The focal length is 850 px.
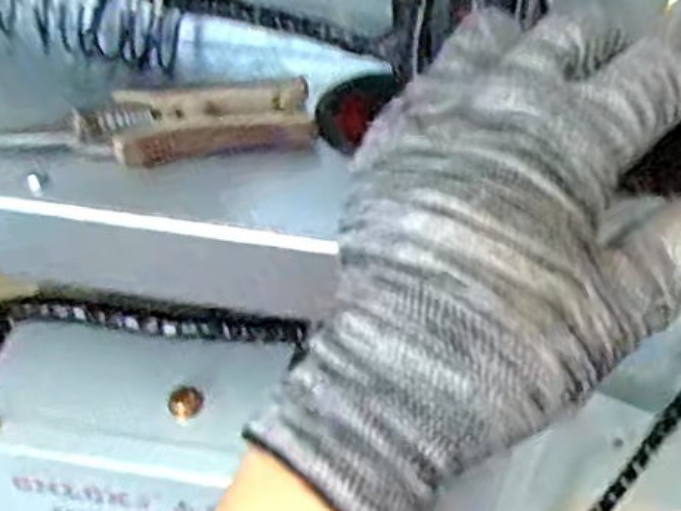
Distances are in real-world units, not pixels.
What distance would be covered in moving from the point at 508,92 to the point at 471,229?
3.7 centimetres

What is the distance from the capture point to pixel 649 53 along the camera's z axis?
19.7 cm

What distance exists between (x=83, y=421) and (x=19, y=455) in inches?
1.69

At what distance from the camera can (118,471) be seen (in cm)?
51.2

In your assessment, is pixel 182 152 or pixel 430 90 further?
pixel 182 152

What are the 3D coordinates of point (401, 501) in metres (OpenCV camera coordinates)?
(0.014, 0.055, 0.192)

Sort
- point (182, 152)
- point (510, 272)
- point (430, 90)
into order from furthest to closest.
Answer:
point (182, 152) > point (430, 90) > point (510, 272)

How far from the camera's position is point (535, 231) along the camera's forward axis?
188 millimetres

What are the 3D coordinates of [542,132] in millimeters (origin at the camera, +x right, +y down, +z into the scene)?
(45, -27, 189)

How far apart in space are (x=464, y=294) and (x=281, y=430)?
5.4 cm

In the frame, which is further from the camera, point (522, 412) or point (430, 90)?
point (430, 90)

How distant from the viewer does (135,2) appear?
462mm

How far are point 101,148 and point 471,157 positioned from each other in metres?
0.271

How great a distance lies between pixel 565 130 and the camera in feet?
0.622

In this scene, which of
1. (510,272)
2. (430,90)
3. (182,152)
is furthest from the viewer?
(182,152)

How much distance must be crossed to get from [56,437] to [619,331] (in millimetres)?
411

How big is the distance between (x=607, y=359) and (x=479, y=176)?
0.174 ft

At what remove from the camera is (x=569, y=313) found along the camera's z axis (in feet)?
0.630

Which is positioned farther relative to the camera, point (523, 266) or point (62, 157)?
point (62, 157)

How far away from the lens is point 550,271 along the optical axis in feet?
0.618

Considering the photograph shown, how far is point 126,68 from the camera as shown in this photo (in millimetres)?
473

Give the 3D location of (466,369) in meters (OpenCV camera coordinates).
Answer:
(0.028, 0.026, 0.191)

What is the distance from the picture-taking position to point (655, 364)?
35.7 cm
